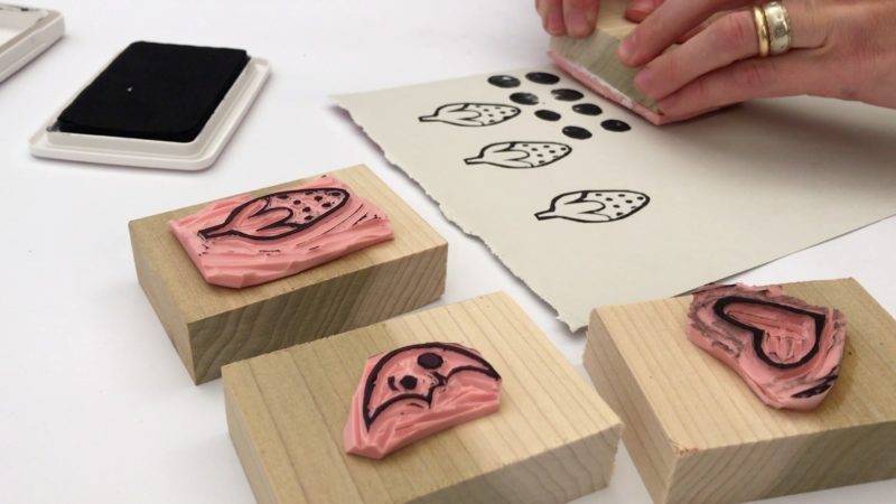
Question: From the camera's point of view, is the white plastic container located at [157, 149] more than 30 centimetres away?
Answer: yes

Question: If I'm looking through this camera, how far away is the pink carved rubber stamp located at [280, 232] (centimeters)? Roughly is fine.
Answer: Roughly 39 centimetres.

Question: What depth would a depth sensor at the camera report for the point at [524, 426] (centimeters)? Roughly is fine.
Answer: 34 centimetres, roughly.

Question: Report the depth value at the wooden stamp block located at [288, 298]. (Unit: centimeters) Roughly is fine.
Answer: The wooden stamp block located at [288, 298] sits about 37 centimetres away.

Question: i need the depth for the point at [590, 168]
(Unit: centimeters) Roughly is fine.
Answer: Roughly 48 centimetres.

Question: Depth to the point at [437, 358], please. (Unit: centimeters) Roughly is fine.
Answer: Its depth is about 35 centimetres.

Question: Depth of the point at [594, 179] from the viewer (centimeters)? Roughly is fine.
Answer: Somewhere near 47 centimetres.

